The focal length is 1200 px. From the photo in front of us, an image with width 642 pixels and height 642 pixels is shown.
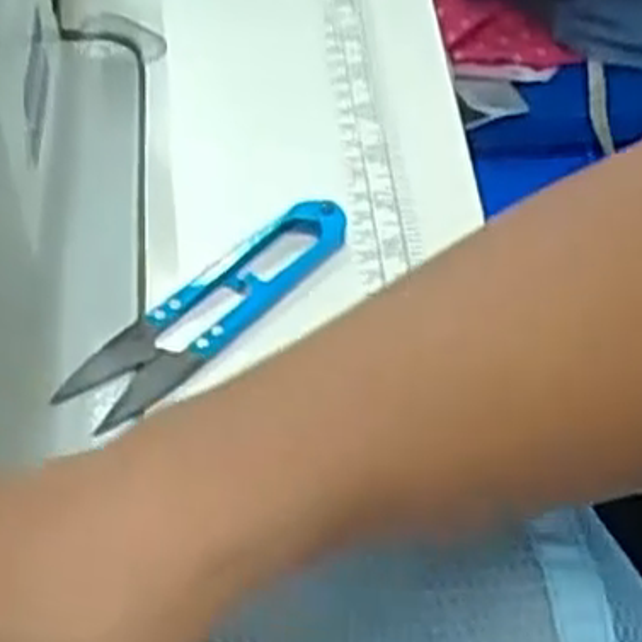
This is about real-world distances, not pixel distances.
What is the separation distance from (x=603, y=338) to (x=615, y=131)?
0.615 meters

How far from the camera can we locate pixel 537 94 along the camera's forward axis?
0.856 m

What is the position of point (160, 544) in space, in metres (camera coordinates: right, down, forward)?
(-0.032, 0.045, 0.237)

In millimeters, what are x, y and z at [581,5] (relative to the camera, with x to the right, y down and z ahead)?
(173, -208, 848)

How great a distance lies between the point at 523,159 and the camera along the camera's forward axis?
0.849m

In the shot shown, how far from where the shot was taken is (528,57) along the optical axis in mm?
873

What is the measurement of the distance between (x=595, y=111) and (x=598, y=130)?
14 mm

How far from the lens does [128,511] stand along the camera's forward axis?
9.43 inches

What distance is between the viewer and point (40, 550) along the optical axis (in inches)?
9.20

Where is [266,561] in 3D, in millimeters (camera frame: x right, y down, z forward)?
(-11, 50, 244)

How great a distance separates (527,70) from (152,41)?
42.5cm

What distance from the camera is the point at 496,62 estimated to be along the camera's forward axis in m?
0.862

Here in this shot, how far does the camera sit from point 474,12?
0.869 metres

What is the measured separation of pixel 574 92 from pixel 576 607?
59.7 cm

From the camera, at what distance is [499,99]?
2.749ft

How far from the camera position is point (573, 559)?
0.331 metres
